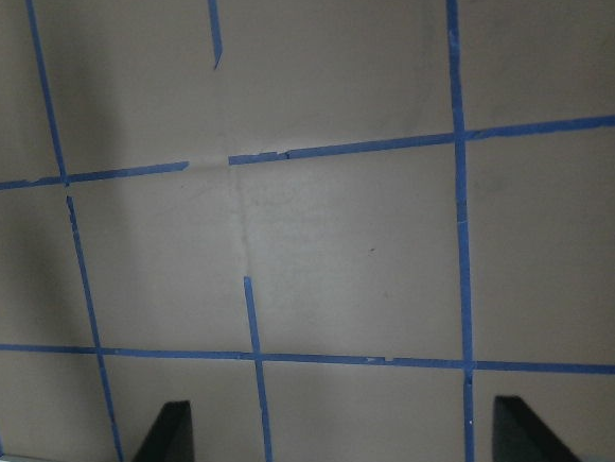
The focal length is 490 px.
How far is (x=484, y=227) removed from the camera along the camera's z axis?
49.2 centimetres

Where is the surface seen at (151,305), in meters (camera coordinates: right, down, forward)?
(-0.203, 0.096, 0.636)

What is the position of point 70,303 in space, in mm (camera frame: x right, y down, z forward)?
(-327, 100, 677)

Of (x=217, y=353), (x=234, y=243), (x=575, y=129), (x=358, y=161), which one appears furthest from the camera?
(x=217, y=353)

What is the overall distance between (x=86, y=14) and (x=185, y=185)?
0.229 metres

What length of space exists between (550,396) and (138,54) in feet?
1.910

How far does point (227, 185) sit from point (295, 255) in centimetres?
11.2

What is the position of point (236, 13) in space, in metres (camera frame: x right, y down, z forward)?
(-0.074, -0.229, 0.518)

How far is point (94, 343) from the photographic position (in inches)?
26.75

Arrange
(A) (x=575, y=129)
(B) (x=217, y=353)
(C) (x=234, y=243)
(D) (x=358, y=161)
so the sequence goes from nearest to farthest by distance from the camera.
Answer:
(A) (x=575, y=129) → (D) (x=358, y=161) → (C) (x=234, y=243) → (B) (x=217, y=353)

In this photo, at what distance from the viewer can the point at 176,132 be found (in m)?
0.570

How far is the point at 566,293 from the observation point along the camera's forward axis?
1.584 feet

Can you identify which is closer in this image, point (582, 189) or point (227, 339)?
point (582, 189)

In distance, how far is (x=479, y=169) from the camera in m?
0.482

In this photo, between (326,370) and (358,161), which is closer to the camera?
(358,161)

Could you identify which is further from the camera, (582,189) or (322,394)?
(322,394)

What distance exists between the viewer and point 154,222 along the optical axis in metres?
0.607

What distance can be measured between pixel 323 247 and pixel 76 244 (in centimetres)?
34.0

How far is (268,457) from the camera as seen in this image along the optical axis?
0.633 metres

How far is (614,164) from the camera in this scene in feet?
1.464

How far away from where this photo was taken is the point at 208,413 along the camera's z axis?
2.121 ft

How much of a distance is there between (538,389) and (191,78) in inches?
19.63

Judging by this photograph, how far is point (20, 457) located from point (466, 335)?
721 mm
